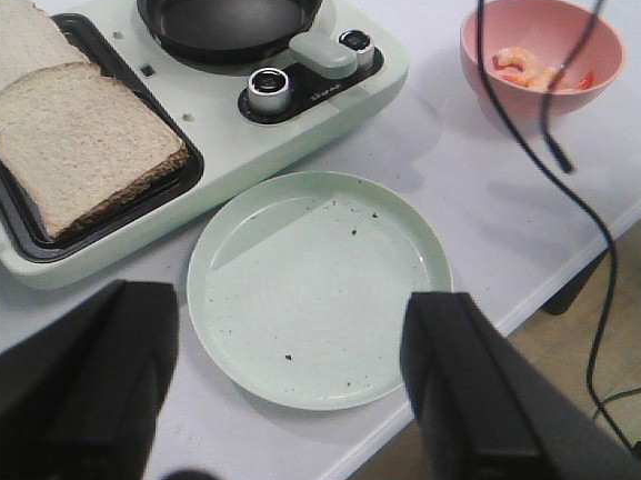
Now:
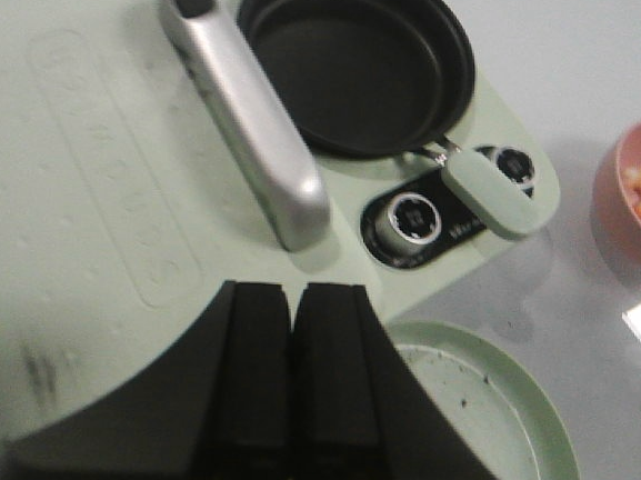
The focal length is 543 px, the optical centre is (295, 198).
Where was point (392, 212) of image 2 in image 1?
[251, 83]
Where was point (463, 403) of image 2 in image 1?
[354, 233]
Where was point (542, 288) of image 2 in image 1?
[431, 151]
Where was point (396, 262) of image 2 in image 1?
[264, 120]
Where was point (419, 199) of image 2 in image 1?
[272, 70]
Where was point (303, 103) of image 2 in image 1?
[198, 40]
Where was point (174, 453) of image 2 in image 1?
on the gripper
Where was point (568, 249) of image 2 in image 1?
[455, 122]
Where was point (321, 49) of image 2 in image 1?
[215, 8]
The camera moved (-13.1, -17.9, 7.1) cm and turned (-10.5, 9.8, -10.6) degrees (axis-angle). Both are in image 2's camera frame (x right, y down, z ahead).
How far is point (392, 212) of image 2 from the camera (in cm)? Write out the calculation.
In image 1: (251, 83)
Lens distortion: small
With the camera's turn undone = (251, 83) rotated by (10.5, -9.8, 10.6) degrees = (184, -47)
Shift in y = -47 - 212 = -259 px
Pixels from centre = -47 - 198 = -245 px
Depth = (focal length * move down - pixels from centre * move ahead) / shift = (543 * (-17.9) - (-245) * 7.1) / (-259) = (-9719.7 - (-1739.5)) / (-259) = -7980.2 / (-259) = 30.8 cm
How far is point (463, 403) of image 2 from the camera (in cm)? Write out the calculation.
In image 1: (354, 233)
Lens distortion: small
With the camera's turn undone = (354, 233) rotated by (10.5, -9.8, 10.6) degrees = (263, 135)
Shift in y = 135 - 403 = -268 px
Pixels from centre = 135 - 198 = -63 px
Depth = (focal length * move down - pixels from centre * move ahead) / shift = (543 * (-17.9) - (-63) * 7.1) / (-268) = (-9719.7 - (-447.3)) / (-268) = -9272.4 / (-268) = 34.6 cm
